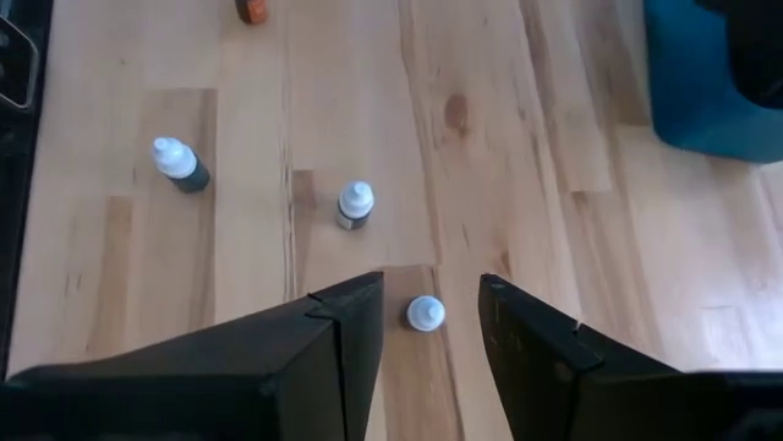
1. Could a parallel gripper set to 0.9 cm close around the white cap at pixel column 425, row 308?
no
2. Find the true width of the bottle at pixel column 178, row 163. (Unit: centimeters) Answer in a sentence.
I'd estimate 1.8 cm.
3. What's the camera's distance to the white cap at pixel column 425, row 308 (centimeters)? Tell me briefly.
Approximately 19.5 cm.
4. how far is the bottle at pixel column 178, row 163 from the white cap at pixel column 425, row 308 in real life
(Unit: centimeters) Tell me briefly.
Roughly 14.2 cm.
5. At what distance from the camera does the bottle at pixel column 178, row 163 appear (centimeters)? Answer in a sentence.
Its depth is about 19.7 cm.
